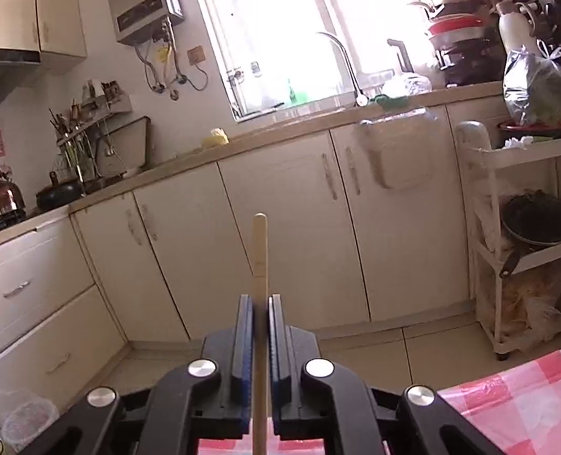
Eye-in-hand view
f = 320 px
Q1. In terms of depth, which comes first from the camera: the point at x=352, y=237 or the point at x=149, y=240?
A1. the point at x=352, y=237

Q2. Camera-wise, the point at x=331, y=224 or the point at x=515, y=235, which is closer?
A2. the point at x=515, y=235

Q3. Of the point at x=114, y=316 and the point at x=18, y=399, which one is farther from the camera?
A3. the point at x=114, y=316

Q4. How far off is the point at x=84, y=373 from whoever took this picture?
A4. ~109.1 centimetres

